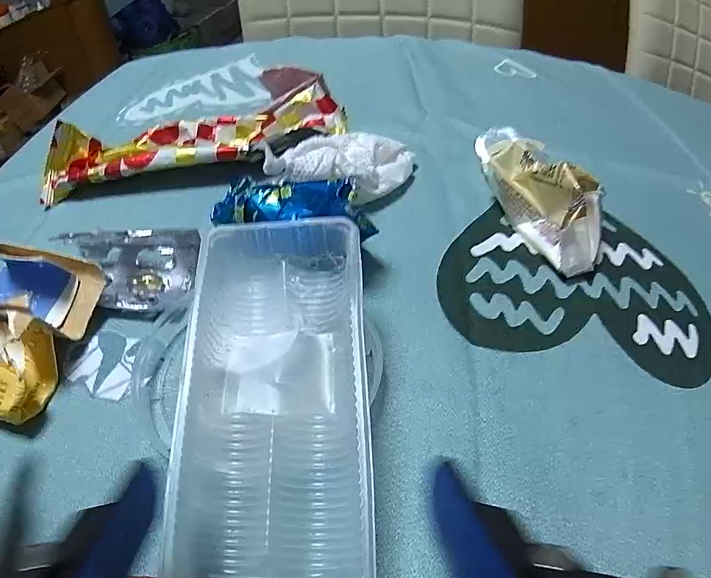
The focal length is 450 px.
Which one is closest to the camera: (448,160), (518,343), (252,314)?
(252,314)

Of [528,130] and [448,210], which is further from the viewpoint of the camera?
[528,130]

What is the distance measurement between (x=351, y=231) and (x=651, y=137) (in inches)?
12.99

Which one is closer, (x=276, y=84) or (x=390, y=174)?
(x=390, y=174)

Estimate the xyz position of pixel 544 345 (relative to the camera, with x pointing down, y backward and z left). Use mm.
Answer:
(20, -167, -75)

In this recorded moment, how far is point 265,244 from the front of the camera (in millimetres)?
153

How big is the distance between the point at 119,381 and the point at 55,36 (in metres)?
2.30

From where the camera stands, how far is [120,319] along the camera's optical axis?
0.18 m

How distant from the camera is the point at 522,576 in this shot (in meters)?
0.07

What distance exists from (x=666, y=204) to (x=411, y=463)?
0.806 feet

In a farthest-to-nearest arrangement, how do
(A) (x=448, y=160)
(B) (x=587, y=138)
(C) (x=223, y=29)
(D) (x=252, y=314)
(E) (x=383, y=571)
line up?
(C) (x=223, y=29)
(B) (x=587, y=138)
(A) (x=448, y=160)
(D) (x=252, y=314)
(E) (x=383, y=571)

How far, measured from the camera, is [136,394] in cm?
15.3

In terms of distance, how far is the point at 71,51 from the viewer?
1644mm

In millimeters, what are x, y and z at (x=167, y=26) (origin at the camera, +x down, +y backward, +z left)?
(-1594, -2186, 1019)

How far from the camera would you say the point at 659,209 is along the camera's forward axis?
0.785 feet

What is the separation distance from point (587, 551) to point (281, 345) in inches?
4.83

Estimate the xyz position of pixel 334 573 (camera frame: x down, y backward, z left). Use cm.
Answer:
(7.9, -10.8, 0.4)

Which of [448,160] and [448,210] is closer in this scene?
[448,210]

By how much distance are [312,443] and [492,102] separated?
0.31 m

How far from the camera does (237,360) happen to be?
147 millimetres

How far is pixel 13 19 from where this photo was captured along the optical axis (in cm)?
150.8

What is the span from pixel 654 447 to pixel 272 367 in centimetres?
14.4

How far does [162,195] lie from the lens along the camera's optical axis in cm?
24.7
